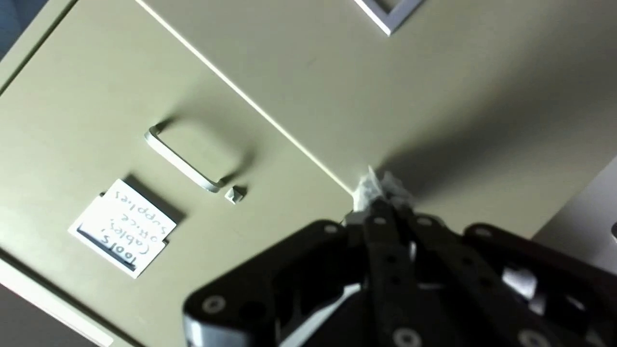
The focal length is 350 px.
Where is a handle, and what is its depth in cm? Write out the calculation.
Position in the image: (213, 186)
Opposite edges: (147, 131), (216, 192)
Size in pixels = sqrt((216 - 147)^2 + (192 - 131)^2) = 92 px
Actual size ≈ 9.1 cm
Distance = focal length * actual size / size in pixels = 350 * 9.1 / 92 = 34.6 cm
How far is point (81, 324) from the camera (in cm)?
44.4
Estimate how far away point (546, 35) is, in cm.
17.1
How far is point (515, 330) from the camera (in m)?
0.07
